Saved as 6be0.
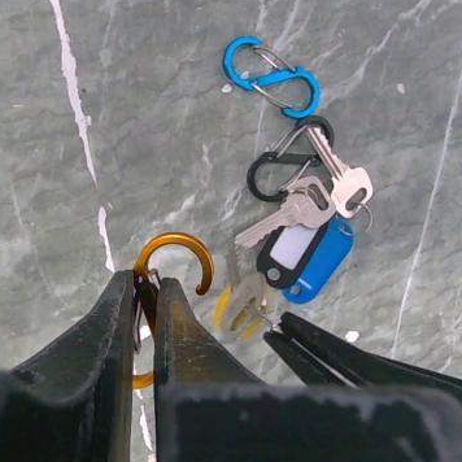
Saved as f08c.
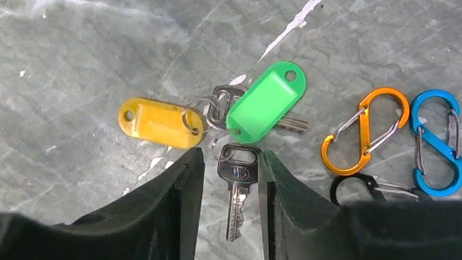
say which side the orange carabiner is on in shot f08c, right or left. right
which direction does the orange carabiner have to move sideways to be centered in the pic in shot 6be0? right
